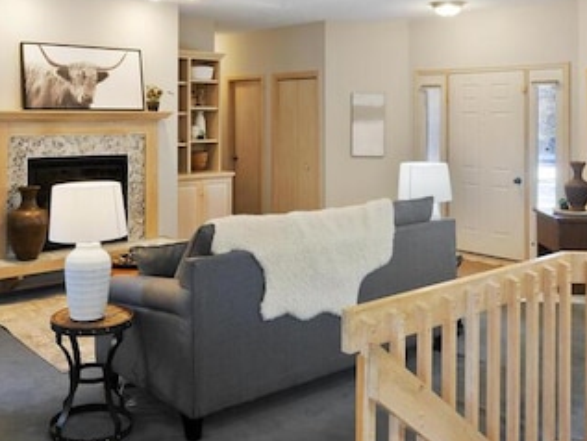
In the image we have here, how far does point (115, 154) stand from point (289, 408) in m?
3.90

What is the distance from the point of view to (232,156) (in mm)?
10312

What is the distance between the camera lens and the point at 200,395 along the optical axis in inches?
137

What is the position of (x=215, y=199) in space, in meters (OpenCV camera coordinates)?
(-0.87, -0.23, 8.54)

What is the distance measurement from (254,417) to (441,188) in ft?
12.5

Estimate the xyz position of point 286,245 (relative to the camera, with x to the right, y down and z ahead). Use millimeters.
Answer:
(-42, 126, 3833)

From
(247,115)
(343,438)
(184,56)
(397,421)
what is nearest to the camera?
(397,421)

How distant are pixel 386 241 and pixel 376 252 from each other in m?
0.11

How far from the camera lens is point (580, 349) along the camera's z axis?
509 centimetres

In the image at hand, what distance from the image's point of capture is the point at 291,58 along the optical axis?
9.22 meters

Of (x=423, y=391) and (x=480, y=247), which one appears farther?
(x=480, y=247)

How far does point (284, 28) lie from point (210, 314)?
6370 mm

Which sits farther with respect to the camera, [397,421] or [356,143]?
[356,143]

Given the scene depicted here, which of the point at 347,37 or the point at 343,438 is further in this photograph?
the point at 347,37

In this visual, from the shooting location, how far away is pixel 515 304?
9.35 ft

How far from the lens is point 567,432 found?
3.16 metres

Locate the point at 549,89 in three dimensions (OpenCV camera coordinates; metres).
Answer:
(2.45, -1.25, 7.79)

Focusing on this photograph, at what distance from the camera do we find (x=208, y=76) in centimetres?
856

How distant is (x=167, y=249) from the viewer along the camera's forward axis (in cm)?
391

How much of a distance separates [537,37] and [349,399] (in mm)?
5036

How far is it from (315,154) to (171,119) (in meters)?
2.01

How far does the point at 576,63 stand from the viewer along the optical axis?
752cm

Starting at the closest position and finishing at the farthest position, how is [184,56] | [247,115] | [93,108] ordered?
[93,108] → [184,56] → [247,115]
